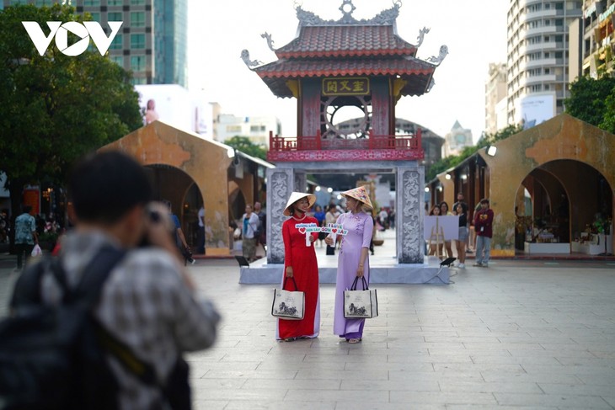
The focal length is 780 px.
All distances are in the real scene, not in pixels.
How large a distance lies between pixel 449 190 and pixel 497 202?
1512cm

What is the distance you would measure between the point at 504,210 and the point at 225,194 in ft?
26.8

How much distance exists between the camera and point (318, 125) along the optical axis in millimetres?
18016

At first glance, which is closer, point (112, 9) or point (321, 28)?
point (321, 28)

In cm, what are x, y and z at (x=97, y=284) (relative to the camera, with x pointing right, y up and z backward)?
(-65, -25, -243)

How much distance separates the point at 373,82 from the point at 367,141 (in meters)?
1.49

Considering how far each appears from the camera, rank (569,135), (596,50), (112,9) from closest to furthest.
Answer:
1. (569,135)
2. (596,50)
3. (112,9)

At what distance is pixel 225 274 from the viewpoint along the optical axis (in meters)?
18.0

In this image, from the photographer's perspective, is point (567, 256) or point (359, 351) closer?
point (359, 351)

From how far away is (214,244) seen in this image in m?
23.2

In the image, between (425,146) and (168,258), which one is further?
(425,146)

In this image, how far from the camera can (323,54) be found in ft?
58.5

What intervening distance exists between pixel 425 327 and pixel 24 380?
796 centimetres

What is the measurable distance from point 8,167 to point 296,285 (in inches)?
705

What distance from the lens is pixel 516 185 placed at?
2302 cm

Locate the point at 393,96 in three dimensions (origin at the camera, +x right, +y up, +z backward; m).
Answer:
(1.98, 2.51, -18.14)

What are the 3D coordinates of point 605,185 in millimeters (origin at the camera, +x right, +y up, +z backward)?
(9764, 635, -25719)

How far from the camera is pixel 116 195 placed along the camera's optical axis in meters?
2.55

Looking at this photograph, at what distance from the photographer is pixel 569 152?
22.6 m

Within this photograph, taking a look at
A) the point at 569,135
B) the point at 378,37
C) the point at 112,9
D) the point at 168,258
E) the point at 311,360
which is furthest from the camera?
the point at 112,9

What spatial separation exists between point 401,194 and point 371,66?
308 cm

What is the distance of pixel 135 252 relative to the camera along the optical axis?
8.18ft

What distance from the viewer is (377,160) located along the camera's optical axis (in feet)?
55.9
